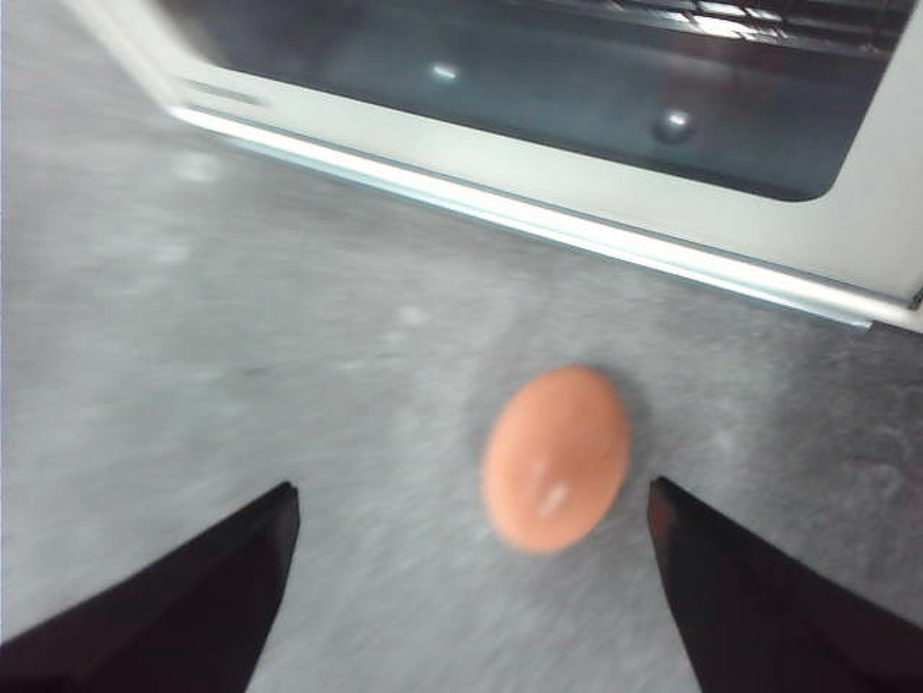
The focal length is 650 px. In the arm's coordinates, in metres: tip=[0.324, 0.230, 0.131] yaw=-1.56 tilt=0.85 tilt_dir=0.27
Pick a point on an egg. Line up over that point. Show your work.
Egg: pixel (558, 456)
Going straight down, the gripper lands at: (558, 565)
Offset right in the image ≈ 0.006 m
Offset up in the image ≈ 0.026 m
Image right, in the arm's axes = (cos(yaw), sin(yaw)) = (cos(-1.56), sin(-1.56)) = (0.011, -1.000)
Image up, in the arm's axes = (-sin(yaw), cos(yaw)) = (1.000, 0.011)
Move = offset right × image right + offset up × image up = 0.006 × (0.011, -1.000) + 0.026 × (1.000, 0.011) = (0.026, -0.006) m
Target = tip + move = (0.324, 0.230) + (0.026, -0.006) = (0.350, 0.224) m
Length of the move = √(0.026² + (-0.006)²) = 0.027 m
Lined up to begin with (within 0.02 m)? 0.027 ≥ 0.02, so no
